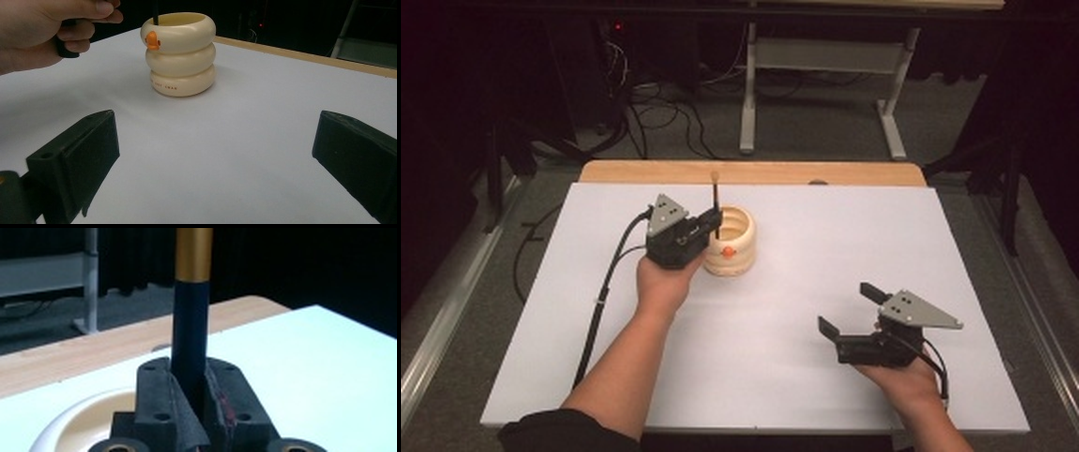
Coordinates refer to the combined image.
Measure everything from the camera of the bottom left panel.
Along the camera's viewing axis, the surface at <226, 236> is 143.7 cm out.
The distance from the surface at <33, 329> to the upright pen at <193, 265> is 188.0 cm.
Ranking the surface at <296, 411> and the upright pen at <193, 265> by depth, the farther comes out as the surface at <296, 411>.
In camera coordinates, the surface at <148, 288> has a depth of 251.7 cm.
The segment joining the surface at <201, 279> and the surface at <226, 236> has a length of 138.7 cm.
